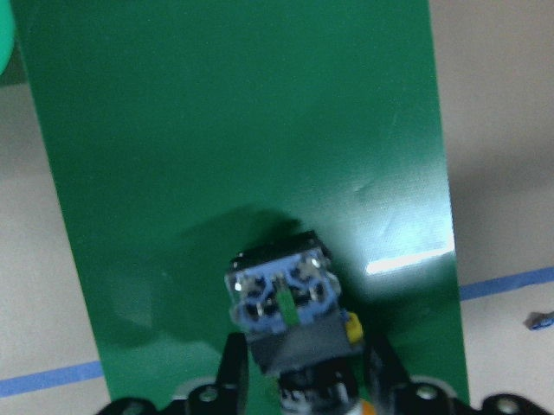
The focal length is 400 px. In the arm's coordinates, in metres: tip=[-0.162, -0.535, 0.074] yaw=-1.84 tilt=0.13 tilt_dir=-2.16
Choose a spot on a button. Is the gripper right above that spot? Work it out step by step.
Button: pixel (281, 298)
Where the gripper would land: (310, 352)
Offset right in the image: about -0.014 m
Offset up in the image: about 0.032 m
Image right, in the arm's axes = (cos(yaw), sin(yaw)) = (cos(-1.84), sin(-1.84)) = (-0.266, -0.964)
Image up, in the arm's axes = (-sin(yaw), cos(yaw)) = (0.964, -0.266)
Move = offset right * image right + offset up * image up = -0.014 * (-0.266, -0.964) + 0.032 * (0.964, -0.266) = (0.035, 0.005) m
Target = tip + move = (-0.162, -0.535) + (0.035, 0.005) = (-0.127, -0.530) m
Length of the move = sqrt(0.035^2 + 0.005^2) = 0.035 m
Lined up (within 0.02 m)? 0.035 >= 0.02, so no
